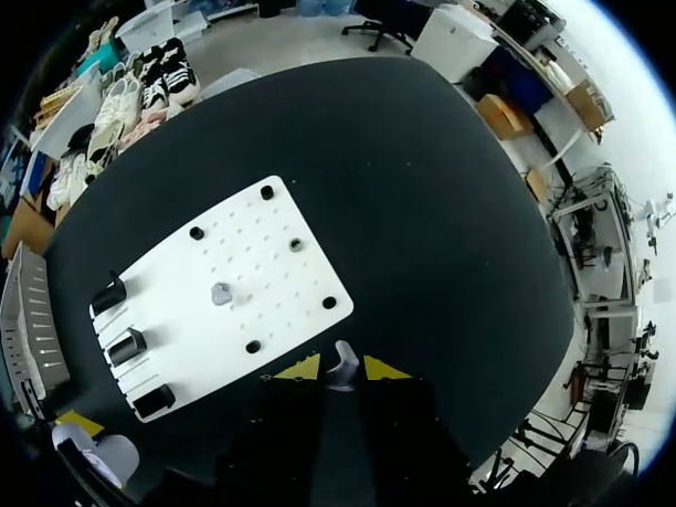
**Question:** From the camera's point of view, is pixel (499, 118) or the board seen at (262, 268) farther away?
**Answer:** Pixel (499, 118) is further away.

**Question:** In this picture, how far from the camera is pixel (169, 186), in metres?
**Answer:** About 0.214 m.

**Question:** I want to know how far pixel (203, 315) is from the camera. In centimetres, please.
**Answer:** It's roughly 18.8 cm from the lens.

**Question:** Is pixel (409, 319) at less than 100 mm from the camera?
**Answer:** No.

